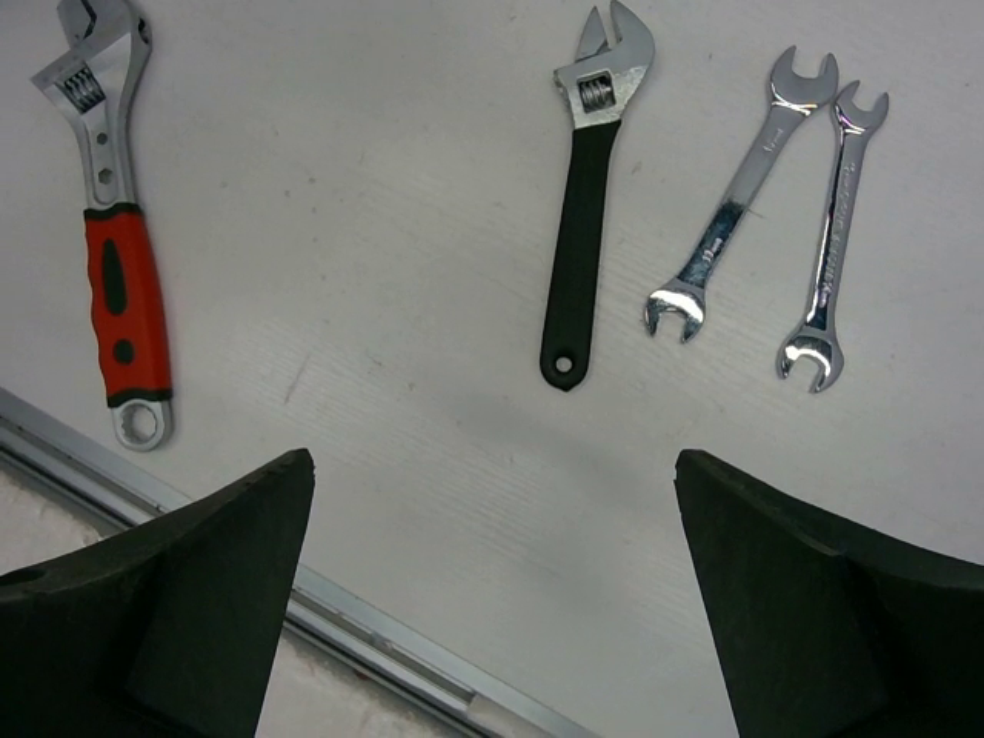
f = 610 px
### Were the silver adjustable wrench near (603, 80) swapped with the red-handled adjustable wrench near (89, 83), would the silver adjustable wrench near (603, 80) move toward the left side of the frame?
yes

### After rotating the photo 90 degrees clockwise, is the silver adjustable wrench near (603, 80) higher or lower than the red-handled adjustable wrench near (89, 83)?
lower

